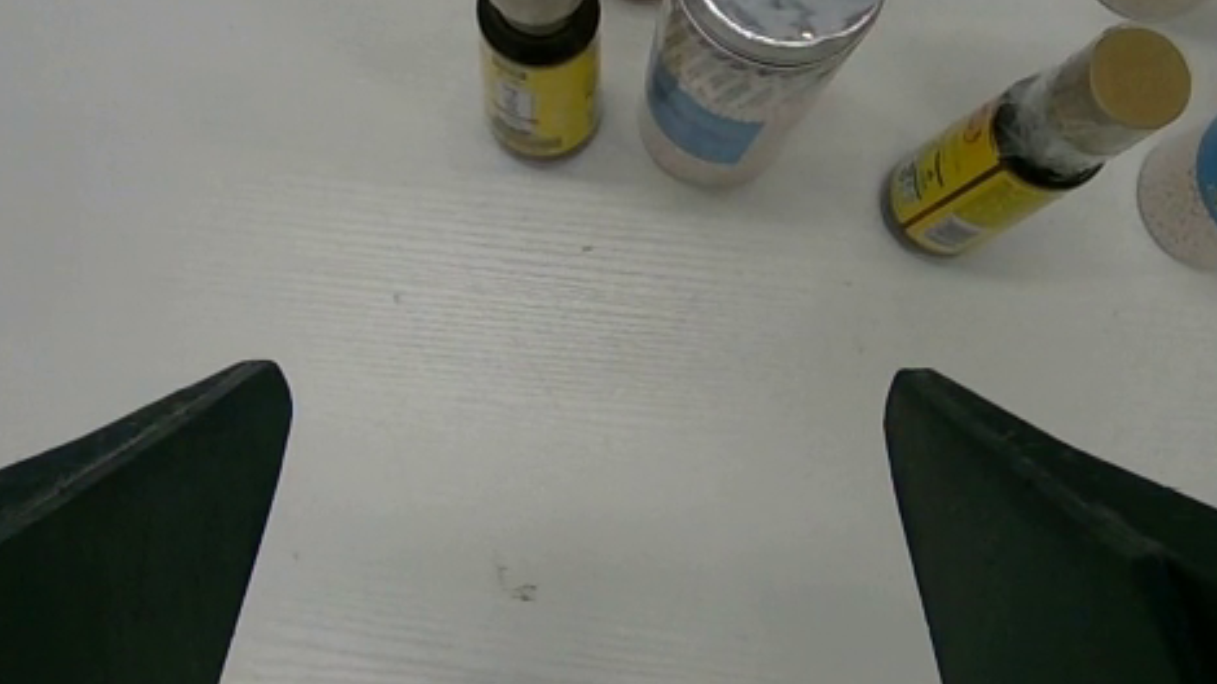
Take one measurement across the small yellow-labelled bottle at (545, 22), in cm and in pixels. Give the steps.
Real size ~ 3.4 cm
Opposite edges: (480, 22), (599, 22)
Size in the image = 599 - 480 = 119 px
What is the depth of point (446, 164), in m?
0.39
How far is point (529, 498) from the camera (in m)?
0.37
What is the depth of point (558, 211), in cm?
39.3
